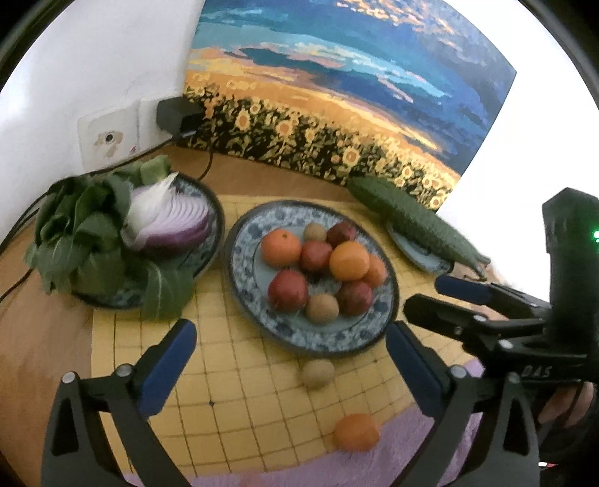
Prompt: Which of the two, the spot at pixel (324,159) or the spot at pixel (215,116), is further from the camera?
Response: spot at pixel (324,159)

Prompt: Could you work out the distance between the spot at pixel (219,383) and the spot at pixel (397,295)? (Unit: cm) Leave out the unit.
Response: 18.3

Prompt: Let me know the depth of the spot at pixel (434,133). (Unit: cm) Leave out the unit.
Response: 27.5

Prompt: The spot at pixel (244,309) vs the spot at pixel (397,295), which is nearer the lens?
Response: spot at pixel (244,309)

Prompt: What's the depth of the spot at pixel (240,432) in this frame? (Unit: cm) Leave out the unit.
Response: 11.9

